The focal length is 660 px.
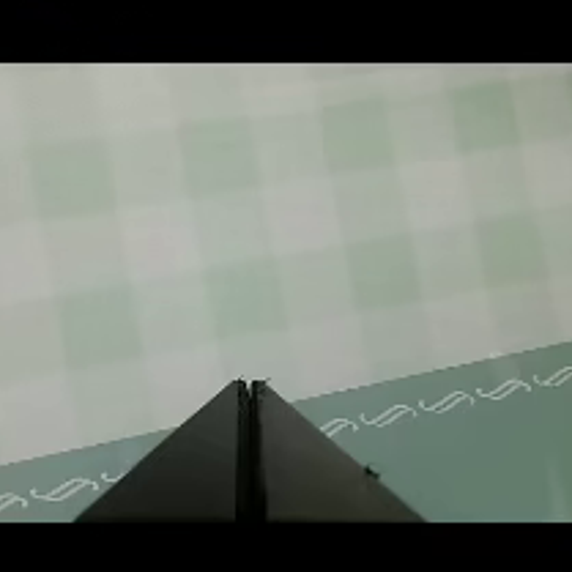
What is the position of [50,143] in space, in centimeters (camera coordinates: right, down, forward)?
(-12.0, -7.3, 33.4)

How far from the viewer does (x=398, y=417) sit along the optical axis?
0.36 metres

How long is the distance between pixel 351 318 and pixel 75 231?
0.15 m

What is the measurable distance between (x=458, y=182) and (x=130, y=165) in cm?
18.1

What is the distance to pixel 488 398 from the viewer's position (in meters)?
0.37

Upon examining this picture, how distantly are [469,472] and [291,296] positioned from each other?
0.453ft

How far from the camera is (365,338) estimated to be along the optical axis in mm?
358

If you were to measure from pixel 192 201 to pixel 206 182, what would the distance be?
0.042 ft

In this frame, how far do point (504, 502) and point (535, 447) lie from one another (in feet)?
0.12

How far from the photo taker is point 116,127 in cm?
34.1

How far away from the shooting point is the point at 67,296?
1.080 feet

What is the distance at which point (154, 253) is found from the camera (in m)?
0.34

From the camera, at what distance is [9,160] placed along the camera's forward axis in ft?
1.08

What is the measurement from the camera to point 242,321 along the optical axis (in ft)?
1.13

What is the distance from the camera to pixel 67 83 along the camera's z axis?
1.107 ft

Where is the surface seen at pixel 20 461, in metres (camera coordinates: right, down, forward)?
(-0.132, 0.087, 0.319)

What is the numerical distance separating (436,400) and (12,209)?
246 millimetres

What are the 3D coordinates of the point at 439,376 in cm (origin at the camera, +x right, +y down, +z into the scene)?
(8.4, 5.0, 36.5)
